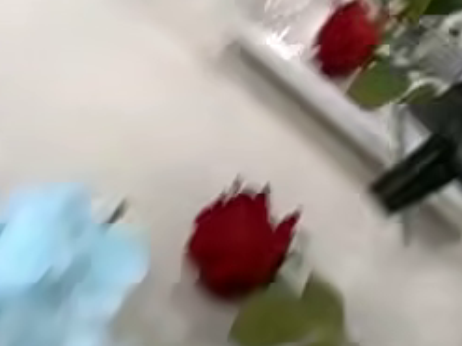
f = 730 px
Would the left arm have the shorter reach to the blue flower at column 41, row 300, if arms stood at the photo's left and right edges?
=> Yes
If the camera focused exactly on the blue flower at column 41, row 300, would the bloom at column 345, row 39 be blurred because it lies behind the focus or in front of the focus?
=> Behind the focus
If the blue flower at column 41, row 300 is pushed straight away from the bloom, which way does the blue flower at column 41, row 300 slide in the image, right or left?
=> Left
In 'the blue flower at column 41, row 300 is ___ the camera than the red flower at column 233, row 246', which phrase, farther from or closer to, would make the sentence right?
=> Closer to
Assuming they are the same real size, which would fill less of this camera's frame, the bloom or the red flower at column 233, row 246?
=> The bloom
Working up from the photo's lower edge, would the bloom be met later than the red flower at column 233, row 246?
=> Yes
